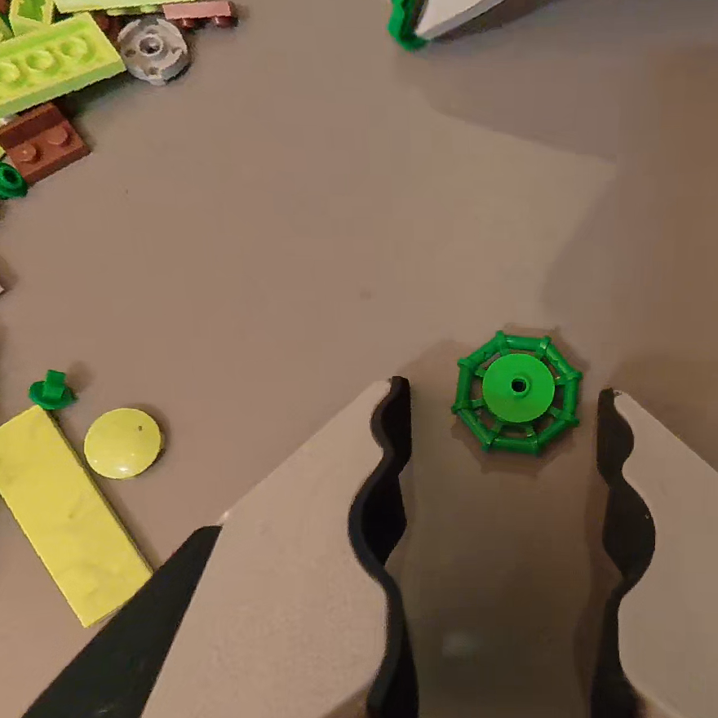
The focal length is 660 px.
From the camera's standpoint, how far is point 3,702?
0.146 metres

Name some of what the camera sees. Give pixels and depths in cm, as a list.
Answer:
- grey worktop [259, 270]: 17.3 cm

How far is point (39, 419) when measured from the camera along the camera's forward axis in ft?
0.538

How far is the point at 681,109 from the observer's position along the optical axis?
0.172 metres

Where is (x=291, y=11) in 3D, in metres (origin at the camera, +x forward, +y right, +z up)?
(0.200, -0.013, 0.088)

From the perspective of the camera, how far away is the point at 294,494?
0.104 m

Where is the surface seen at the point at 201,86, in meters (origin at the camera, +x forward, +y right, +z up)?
(0.195, -0.035, 0.065)

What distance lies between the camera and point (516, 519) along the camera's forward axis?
0.460 feet

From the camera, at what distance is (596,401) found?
14.7 cm

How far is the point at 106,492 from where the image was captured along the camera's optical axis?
0.159 metres

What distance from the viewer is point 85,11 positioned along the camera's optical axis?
0.197 meters

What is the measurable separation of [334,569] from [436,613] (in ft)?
0.197
